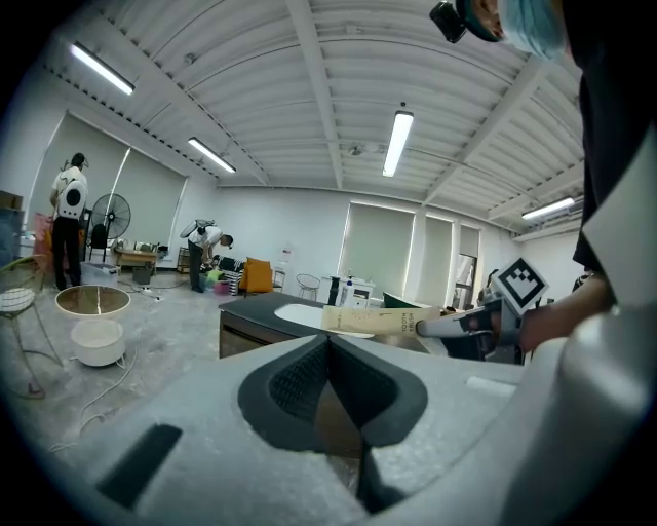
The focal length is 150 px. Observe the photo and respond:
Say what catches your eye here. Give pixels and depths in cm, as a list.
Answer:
- box [373, 321]: 24.5 cm

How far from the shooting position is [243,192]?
3891mm

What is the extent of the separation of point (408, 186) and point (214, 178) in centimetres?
530.8

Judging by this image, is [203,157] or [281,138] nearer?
[281,138]

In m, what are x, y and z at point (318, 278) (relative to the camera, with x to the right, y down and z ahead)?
(-0.236, 0.415, 3.464)

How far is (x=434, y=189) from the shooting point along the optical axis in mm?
2535

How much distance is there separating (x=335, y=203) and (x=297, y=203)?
37.12 inches

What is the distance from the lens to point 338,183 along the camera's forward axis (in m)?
3.114

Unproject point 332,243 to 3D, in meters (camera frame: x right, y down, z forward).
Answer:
(0.065, -0.377, 3.497)

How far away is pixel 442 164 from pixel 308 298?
3706mm

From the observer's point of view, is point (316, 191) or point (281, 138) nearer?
point (281, 138)

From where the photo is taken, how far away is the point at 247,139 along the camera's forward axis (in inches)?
86.57

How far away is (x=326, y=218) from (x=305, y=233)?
62.3 centimetres

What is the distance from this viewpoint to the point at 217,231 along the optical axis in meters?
2.639

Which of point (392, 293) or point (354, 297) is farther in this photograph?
point (392, 293)

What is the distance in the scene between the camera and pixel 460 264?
322.1 centimetres

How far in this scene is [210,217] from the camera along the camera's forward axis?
403.0cm

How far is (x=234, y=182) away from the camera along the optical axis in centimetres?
381.3
